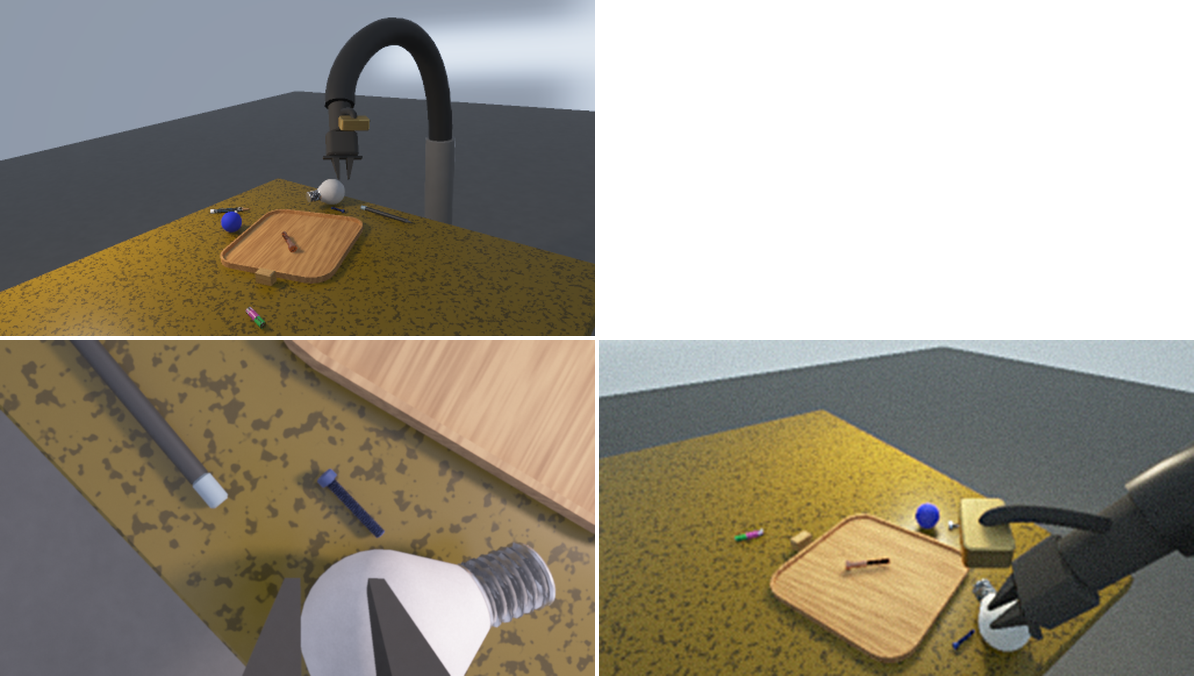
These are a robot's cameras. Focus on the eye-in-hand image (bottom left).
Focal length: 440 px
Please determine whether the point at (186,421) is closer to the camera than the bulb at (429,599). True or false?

False

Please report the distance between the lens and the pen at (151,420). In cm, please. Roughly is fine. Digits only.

17

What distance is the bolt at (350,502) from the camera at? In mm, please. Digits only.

180

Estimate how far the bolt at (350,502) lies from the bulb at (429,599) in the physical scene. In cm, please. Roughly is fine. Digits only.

6

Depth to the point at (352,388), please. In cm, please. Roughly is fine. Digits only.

18

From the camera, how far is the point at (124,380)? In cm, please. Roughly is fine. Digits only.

17

